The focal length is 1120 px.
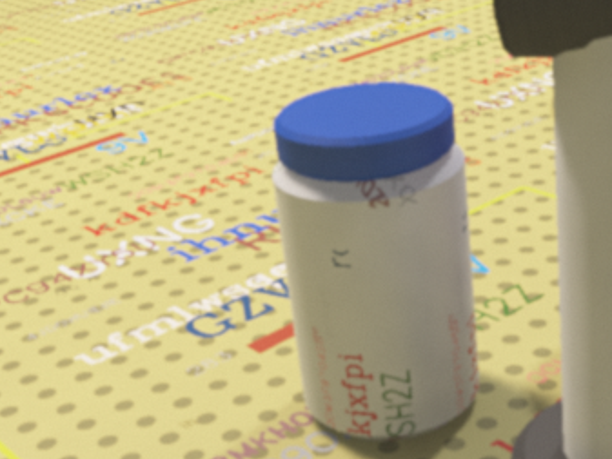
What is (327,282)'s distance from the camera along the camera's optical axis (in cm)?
36.9

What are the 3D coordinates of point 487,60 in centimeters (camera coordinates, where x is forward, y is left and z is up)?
(80.7, -13.2, 12.3)

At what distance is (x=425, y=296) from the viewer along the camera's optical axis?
0.369 metres

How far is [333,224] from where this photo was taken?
14.11 inches

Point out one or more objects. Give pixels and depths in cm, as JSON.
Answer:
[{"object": "jar", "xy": [378, 258], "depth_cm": 36.0}]

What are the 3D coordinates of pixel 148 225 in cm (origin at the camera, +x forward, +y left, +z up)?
(60.1, 8.3, 0.2)

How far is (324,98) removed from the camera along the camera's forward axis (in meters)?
0.388

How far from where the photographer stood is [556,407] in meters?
0.341

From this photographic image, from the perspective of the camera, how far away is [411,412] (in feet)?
1.262

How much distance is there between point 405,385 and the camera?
1.247ft

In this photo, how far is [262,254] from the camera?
551 mm
